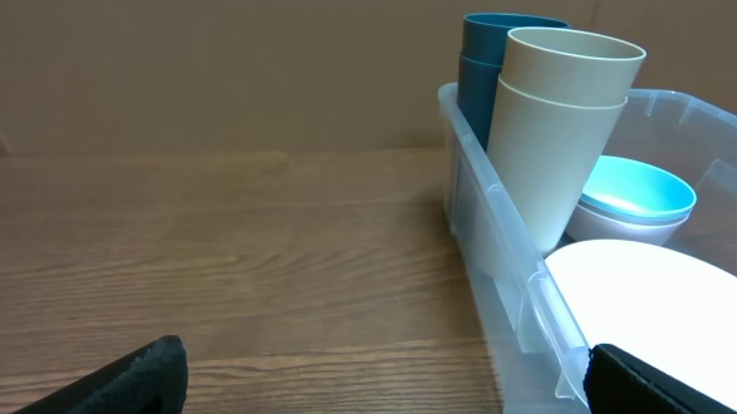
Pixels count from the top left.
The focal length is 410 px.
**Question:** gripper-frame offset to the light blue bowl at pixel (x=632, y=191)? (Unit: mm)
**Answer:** Move 255 mm right, 94 mm down and 322 mm forward.

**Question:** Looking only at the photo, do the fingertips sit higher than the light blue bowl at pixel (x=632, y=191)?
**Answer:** No.

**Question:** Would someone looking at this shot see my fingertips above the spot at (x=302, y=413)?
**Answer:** Yes.

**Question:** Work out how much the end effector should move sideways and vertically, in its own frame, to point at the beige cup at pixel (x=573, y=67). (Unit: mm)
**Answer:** In the tool frame, pointing the fingers straight at the beige cup at pixel (x=573, y=67) calls for a shift of 113 mm right and 43 mm up.

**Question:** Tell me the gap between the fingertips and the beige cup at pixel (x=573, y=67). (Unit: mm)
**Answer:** 228 mm, roughly.

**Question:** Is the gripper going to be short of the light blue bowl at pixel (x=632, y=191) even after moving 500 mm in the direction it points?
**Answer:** no

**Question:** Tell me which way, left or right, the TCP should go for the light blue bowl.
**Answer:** That's right.

